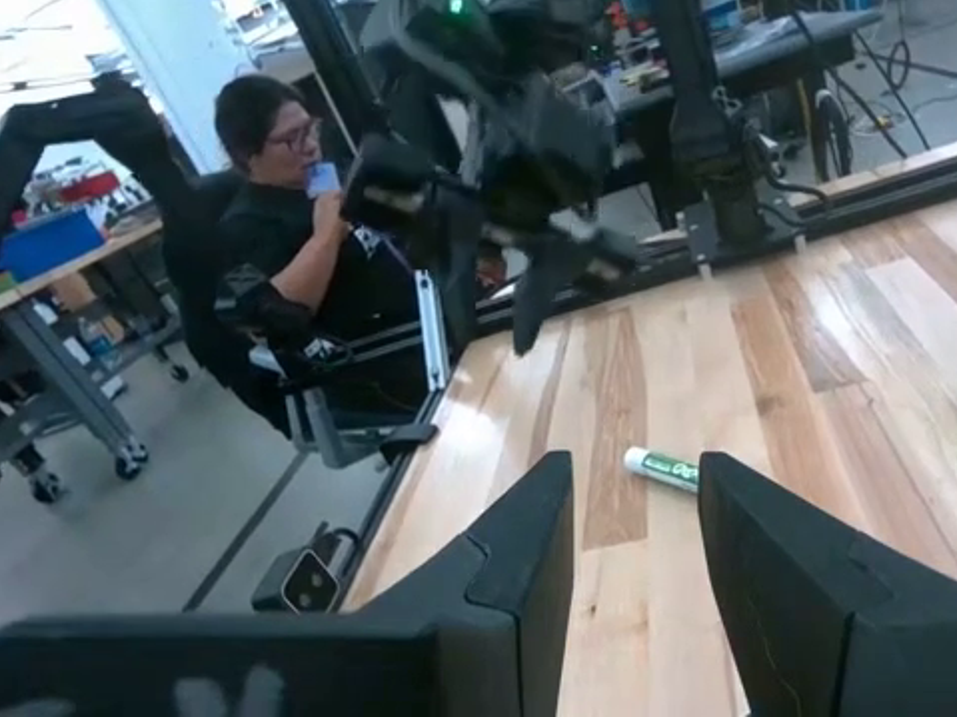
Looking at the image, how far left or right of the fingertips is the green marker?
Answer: right 42 millimetres
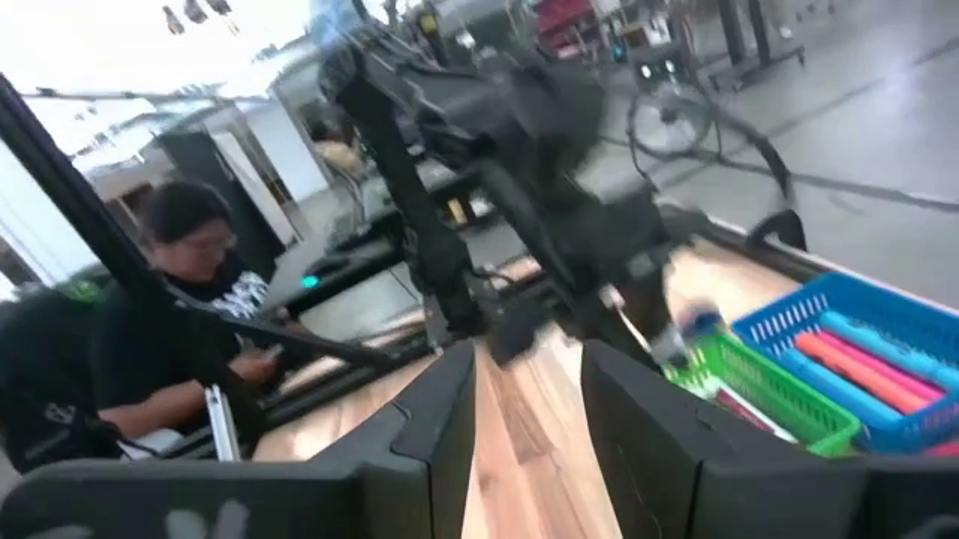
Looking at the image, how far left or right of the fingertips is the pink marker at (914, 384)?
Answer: right 301 millimetres
